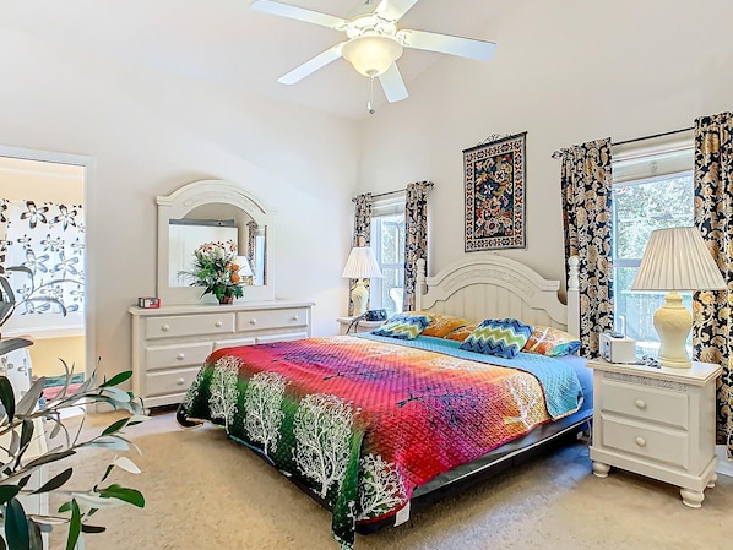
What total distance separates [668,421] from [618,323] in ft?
3.26

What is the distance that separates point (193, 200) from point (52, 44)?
1643mm

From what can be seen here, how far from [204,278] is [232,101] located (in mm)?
1876

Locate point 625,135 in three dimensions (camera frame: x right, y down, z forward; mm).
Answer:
(1853, -1001, 3205)

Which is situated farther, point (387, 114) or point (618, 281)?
point (387, 114)

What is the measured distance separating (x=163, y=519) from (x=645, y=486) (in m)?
2.63

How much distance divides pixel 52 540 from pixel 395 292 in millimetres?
3833

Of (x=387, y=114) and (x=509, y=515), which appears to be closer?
(x=509, y=515)

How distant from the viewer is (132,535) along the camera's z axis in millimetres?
2085

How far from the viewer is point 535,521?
7.32ft

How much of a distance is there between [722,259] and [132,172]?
15.0 feet

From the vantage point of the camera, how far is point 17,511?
1.94 feet

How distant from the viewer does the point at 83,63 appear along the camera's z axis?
380 cm

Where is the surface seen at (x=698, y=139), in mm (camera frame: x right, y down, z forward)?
(2030, -835, 2751)

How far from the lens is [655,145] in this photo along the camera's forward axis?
3042 millimetres

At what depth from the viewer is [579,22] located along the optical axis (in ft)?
11.3

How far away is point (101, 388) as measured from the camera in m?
0.75

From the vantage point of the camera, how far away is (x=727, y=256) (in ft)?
8.62

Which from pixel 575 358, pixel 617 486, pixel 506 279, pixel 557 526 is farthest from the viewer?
pixel 506 279

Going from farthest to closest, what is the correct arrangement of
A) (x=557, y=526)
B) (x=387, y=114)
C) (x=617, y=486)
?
1. (x=387, y=114)
2. (x=617, y=486)
3. (x=557, y=526)

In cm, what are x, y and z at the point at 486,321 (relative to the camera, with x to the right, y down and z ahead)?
(95, 37, 356)

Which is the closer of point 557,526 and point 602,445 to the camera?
point 557,526

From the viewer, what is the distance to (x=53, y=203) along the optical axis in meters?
5.23
